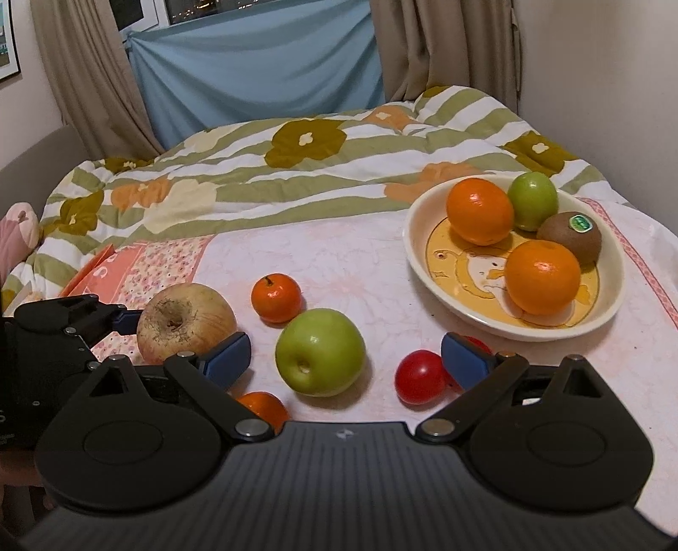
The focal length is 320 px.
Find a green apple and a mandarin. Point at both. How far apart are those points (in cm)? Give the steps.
Green apple: at (320, 352), depth ~ 16.7 cm
Mandarin: at (276, 298), depth ~ 22.9 cm
Offset across the image ~ 4.3 cm
Depth offset = 22.9 - 16.7 = 6.2 cm
Straight-line distance = sqrt(offset across the image**2 + depth offset**2) = sqrt(4.3**2 + 6.2**2) = 7.5 cm
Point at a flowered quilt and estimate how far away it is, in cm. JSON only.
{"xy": [297, 170], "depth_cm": 83.2}
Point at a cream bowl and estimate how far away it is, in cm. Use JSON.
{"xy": [413, 254], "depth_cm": 22.6}
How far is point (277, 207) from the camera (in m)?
0.72
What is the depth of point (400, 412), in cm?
17.5
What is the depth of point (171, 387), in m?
0.08
